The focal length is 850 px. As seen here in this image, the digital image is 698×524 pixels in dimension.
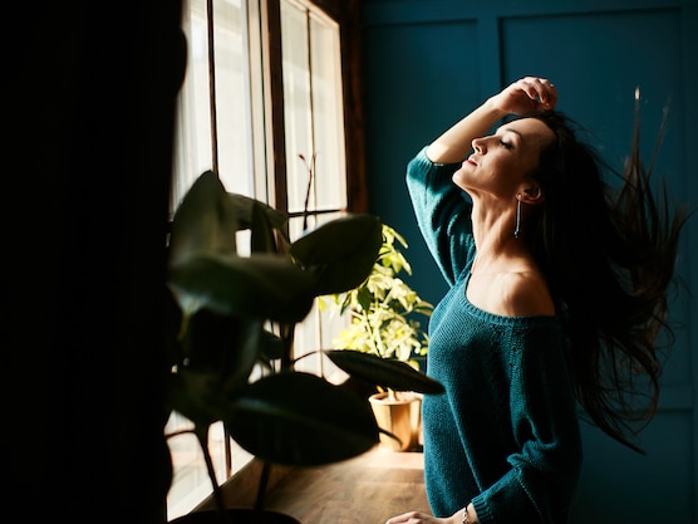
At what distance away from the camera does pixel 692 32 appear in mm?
3570

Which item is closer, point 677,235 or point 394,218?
point 677,235

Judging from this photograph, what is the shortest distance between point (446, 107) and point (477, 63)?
23cm

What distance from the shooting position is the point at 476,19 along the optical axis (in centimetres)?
368

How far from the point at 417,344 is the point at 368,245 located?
7.06 feet

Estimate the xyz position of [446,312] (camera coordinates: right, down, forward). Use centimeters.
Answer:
(20, 10, 176)

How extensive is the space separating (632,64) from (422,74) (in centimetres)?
89

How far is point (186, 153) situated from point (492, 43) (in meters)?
2.25

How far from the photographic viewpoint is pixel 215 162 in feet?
6.47

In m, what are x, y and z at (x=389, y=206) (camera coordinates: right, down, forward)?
(0.18, -0.24, 3.78)

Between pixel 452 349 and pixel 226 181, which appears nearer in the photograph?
pixel 452 349

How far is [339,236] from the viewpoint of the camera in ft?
2.74

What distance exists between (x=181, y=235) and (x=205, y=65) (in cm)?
126

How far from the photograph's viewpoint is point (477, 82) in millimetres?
3712

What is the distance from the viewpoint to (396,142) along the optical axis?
3776 millimetres

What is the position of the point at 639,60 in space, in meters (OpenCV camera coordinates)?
(1.24, -0.86, 3.64)

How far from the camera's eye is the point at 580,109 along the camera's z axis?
3.67m

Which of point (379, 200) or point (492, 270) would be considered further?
point (379, 200)

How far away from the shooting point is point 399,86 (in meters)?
3.77

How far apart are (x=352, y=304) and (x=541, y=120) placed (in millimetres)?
1350

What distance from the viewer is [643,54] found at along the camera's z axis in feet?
11.9

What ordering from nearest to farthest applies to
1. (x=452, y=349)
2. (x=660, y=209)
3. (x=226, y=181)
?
1. (x=452, y=349)
2. (x=226, y=181)
3. (x=660, y=209)

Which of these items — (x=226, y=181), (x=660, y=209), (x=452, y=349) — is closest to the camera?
(x=452, y=349)
